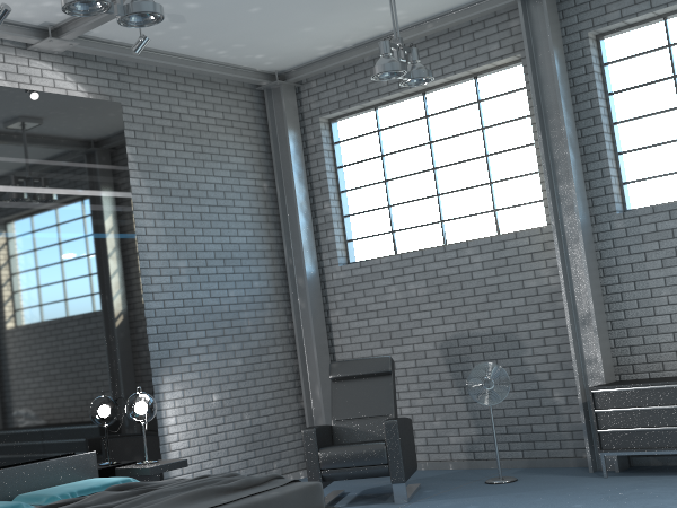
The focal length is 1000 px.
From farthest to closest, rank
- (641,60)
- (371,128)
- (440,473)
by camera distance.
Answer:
(371,128) → (440,473) → (641,60)

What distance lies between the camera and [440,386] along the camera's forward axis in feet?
30.2

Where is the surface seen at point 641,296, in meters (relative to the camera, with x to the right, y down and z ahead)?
(2.37, 0.33, 8.13)

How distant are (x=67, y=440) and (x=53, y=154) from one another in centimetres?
224

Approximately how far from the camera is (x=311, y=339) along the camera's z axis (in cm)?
984

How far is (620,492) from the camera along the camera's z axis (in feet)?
23.1

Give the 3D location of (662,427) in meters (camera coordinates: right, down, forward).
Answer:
(2.34, 1.26, 7.49)

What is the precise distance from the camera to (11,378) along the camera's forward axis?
7.11 m

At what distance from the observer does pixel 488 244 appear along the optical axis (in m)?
8.93

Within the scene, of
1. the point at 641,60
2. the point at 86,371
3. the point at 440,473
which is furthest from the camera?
the point at 440,473

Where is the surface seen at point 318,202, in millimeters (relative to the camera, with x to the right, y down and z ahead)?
(-202, -514, 10047)

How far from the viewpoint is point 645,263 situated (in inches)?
319

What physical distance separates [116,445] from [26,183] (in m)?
2.17

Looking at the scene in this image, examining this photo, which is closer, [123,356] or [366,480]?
[123,356]

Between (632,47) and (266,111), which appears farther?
(266,111)

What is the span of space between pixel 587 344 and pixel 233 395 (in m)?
3.15

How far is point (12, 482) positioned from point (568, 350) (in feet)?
14.9

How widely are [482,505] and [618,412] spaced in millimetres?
1348

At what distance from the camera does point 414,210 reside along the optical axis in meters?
9.61

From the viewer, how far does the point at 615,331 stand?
325 inches

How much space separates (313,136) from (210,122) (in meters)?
1.14

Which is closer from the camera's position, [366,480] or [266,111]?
[366,480]

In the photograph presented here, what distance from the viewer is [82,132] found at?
26.3ft
